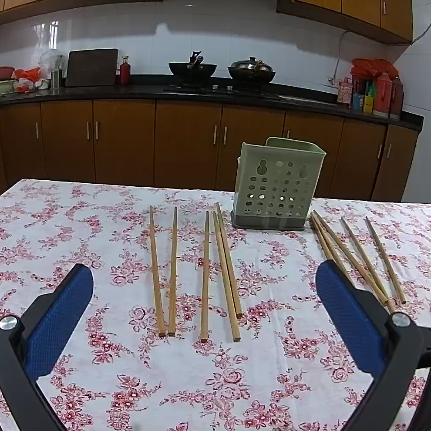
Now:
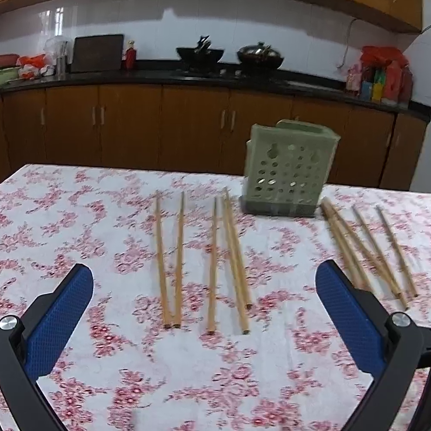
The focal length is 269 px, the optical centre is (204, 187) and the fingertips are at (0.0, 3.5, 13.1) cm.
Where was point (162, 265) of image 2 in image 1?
[156, 277]
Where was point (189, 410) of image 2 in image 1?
[184, 413]
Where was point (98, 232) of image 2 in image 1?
[94, 246]
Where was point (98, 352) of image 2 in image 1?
[96, 359]
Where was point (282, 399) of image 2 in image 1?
[272, 402]
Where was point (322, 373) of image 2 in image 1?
[311, 377]
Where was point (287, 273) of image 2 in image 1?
[277, 283]
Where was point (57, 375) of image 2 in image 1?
[58, 380]
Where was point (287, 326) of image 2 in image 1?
[277, 334]
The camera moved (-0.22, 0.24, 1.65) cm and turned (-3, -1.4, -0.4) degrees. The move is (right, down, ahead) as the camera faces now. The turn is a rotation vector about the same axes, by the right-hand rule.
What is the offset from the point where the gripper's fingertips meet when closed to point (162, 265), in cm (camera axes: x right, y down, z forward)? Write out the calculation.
In image 1: (156, 277)
Lens distortion: small
Without the rotation = (156, 277) rotated by (3, 1.4, 0.4) degrees = (163, 261)
Disparity in y = 261 − 265 = -4 px, too small to triangulate
Depth by eye ≈ 30.7 cm
Right of the camera ≈ -5.1 cm
Down from the camera ≈ 9.2 cm
From the fingertips = (right, down, depth) − fingertips = (-5.1, 9.2, 30.7) − (0.0, 3.5, 13.1) = (-5.1, 5.7, 17.6) cm
Between the fingers? no
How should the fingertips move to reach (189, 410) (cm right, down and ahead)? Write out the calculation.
In image 1: (184, 413)
Lens distortion: too large to triangulate
Depth by eye ≈ 15.4 cm
Right of the camera ≈ -1.2 cm
Down from the camera ≈ 17.2 cm
From the fingertips = (right, down, depth) − fingertips = (-1.2, 17.2, 15.4) − (0.0, 3.5, 13.1) = (-1.2, 13.7, 2.3) cm
Between the fingers? no
